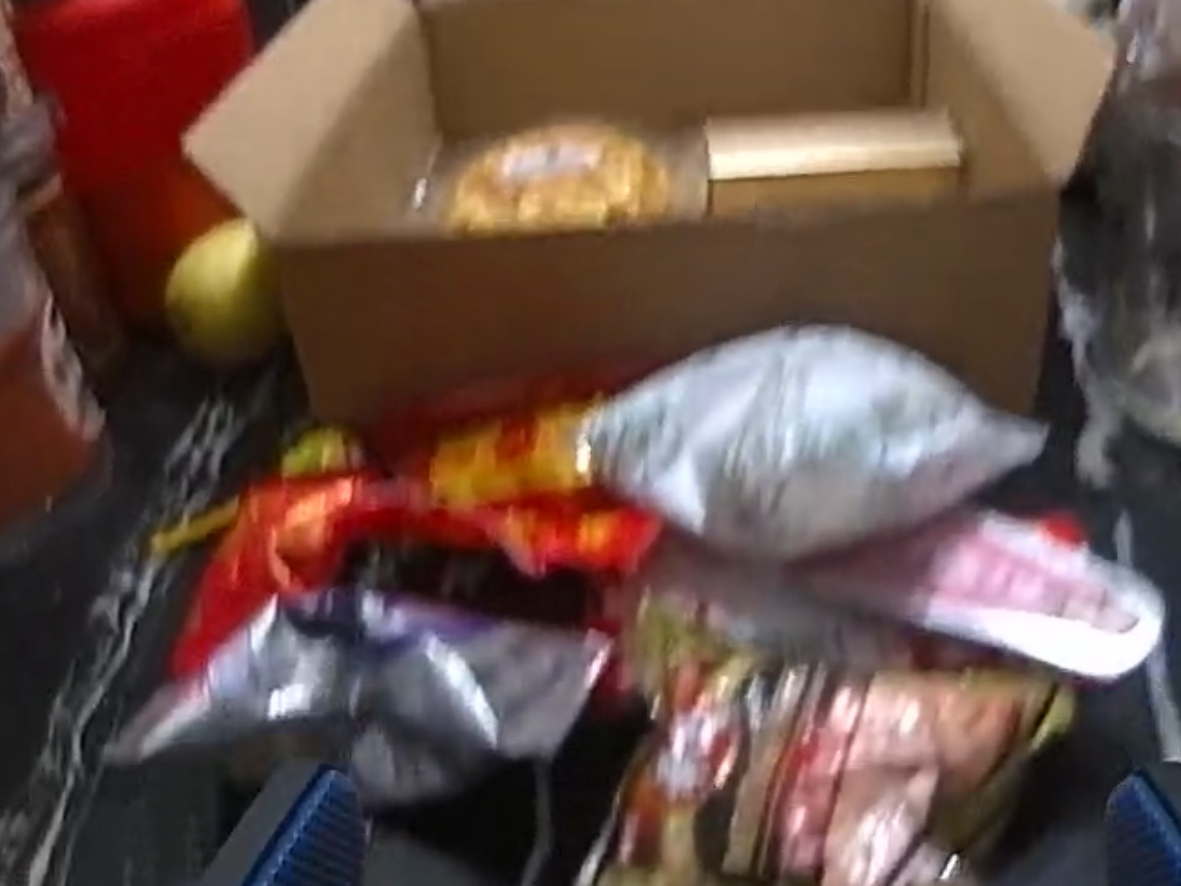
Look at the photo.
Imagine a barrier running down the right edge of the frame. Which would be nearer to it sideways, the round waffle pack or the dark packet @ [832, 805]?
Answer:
The dark packet
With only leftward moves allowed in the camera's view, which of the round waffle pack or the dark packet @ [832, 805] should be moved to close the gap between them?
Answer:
The dark packet
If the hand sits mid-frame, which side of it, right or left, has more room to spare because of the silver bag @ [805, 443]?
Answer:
Left
